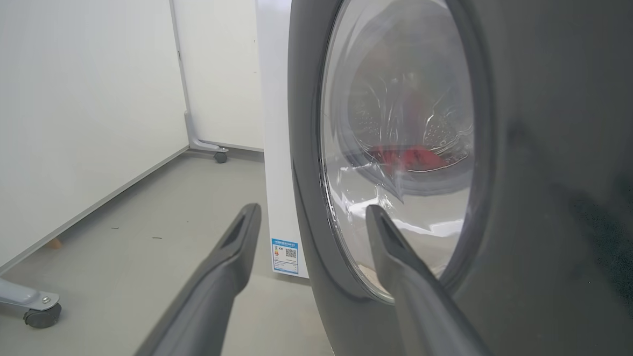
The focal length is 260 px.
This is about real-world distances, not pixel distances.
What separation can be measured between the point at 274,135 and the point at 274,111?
1.74 inches

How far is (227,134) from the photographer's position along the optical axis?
4.241ft

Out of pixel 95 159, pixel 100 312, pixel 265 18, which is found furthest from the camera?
pixel 95 159

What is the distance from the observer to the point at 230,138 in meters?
1.304

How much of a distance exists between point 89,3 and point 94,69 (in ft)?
0.603

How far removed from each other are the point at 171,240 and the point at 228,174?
409 millimetres

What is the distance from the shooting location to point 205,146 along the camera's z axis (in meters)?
1.322

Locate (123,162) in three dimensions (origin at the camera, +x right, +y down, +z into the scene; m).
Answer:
(-0.691, -0.055, 0.927)

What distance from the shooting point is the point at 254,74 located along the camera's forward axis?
110.4 centimetres

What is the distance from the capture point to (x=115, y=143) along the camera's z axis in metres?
0.879

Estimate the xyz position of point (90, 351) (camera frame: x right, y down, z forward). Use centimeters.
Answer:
(-43.7, 33.6, 49.3)

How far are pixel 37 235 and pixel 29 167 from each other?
0.178 meters

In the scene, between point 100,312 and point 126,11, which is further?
point 126,11

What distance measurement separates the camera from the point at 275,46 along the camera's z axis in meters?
0.385

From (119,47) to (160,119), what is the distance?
31.5 centimetres

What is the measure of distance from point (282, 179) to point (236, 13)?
33.40 inches

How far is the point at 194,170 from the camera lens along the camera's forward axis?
1.136 meters

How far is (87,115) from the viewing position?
75.9 cm

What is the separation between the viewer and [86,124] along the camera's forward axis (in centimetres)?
76.0

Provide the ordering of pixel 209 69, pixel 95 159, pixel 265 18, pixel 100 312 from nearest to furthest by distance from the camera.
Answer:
pixel 265 18 < pixel 100 312 < pixel 95 159 < pixel 209 69

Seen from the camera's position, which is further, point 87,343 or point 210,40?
point 210,40

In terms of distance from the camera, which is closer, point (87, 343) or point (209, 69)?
point (87, 343)

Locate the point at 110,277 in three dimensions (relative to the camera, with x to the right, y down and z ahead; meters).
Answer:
(-0.511, 0.247, 0.645)
